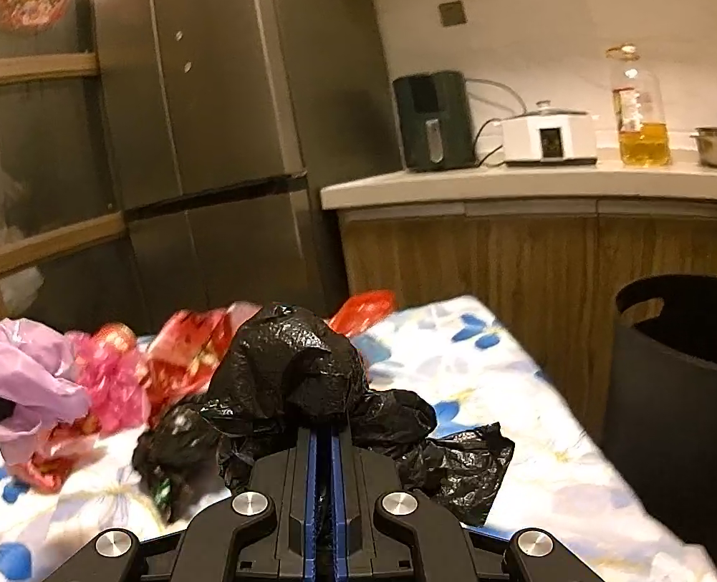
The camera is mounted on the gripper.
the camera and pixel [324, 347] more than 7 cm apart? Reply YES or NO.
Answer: YES.
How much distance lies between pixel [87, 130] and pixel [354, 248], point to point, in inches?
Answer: Just about 41.1 in.
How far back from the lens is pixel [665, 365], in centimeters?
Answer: Roughly 24.5 cm from the viewpoint.
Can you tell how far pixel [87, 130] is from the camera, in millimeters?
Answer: Depth: 1235 mm.
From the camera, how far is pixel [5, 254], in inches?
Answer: Around 37.6 in.
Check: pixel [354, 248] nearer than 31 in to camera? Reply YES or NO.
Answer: NO.
